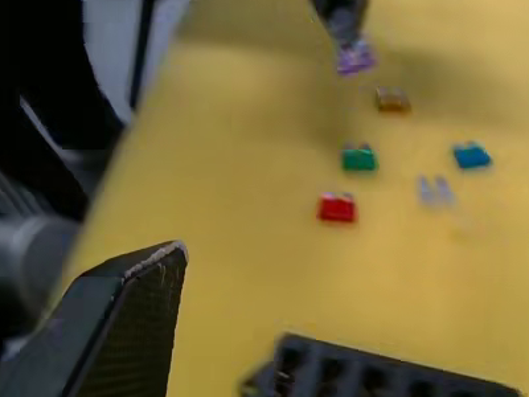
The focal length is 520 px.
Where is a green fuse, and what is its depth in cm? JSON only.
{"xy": [359, 159], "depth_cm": 26.8}
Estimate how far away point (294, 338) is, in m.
0.190
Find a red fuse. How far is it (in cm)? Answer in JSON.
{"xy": [335, 207], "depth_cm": 25.0}
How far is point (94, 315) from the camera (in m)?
0.067
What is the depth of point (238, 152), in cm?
27.3
